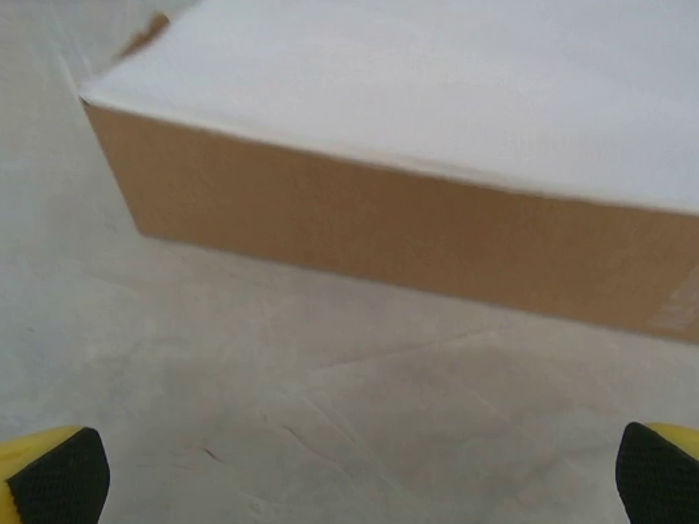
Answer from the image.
**Question:** Estimate the camera's range to the spot at pixel 162,44. Give it in cm.
**Answer:** The image puts the spot at pixel 162,44 at a depth of 16.5 cm.

**Question:** please estimate depth for the spot at pixel 170,211
Give it in cm.
**Answer:** The estimated depth of the spot at pixel 170,211 from the camera is 17.9 cm.

**Question:** Depth-wise, the spot at pixel 576,373 or the spot at pixel 517,218: which comes first?
**Answer:** From the camera's viewpoint, the closer of the spot at pixel 576,373 and the spot at pixel 517,218 is the spot at pixel 517,218.

**Question:** How far away does the spot at pixel 535,90 sit from the point where this was shot in cm?
**Answer:** The spot at pixel 535,90 sits 15.0 cm from the camera.

**Question:** Tell me if the spot at pixel 170,422 is beyond 35 cm from the camera. True or false?
**Answer:** False

**Question:** Distance between the spot at pixel 170,211 and the spot at pixel 576,373 please
Give it in cm.
**Answer:** Between the spot at pixel 170,211 and the spot at pixel 576,373, the distance is 14.4 cm.

**Question:** Compute the depth of the spot at pixel 125,438 in camera coordinates. Give it in cm.
**Answer:** As far as I can tell, the spot at pixel 125,438 is 14.9 cm from the camera.

